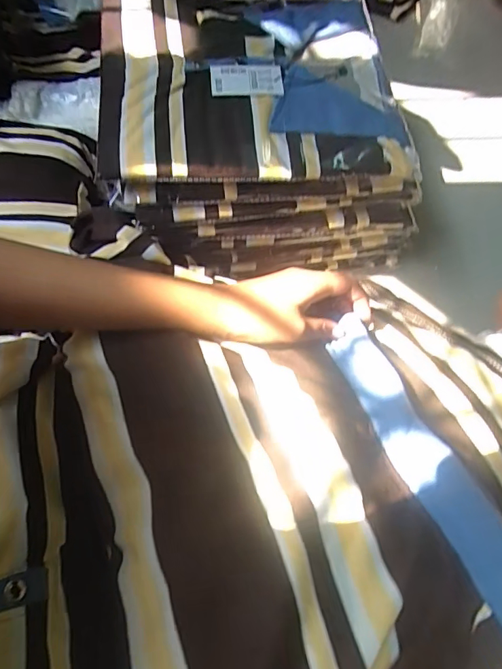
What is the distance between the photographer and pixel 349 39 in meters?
0.47

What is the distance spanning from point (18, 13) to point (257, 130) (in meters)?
0.56

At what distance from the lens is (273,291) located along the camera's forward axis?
0.33m

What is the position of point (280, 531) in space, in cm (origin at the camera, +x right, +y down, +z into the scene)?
(1.5, 10.7, 25.4)

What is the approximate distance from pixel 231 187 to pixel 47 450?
0.869 feet

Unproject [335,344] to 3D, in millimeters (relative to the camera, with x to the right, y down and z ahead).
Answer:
(64, 8, 365)

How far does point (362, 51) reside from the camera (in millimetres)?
474

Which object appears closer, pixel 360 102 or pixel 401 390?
pixel 401 390

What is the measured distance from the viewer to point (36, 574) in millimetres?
282

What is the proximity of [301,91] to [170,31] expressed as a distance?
0.539 feet

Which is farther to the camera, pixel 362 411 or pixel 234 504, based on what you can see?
pixel 362 411

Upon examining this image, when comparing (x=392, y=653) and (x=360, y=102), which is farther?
(x=360, y=102)

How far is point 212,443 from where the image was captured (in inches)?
11.39

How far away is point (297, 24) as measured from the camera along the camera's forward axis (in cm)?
48.5

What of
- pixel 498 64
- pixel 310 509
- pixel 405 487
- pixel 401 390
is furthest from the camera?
pixel 498 64

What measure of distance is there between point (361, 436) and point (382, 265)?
1.034 ft

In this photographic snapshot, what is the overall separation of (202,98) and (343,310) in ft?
0.75

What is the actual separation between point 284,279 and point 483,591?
0.720 feet

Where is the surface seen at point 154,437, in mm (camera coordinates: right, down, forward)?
(-62, 65, 294)

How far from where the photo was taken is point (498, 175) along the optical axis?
2.195 ft

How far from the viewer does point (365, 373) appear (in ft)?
1.12

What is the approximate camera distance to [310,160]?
0.43 m

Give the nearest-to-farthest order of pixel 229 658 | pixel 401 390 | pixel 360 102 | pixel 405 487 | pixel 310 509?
pixel 229 658, pixel 310 509, pixel 405 487, pixel 401 390, pixel 360 102
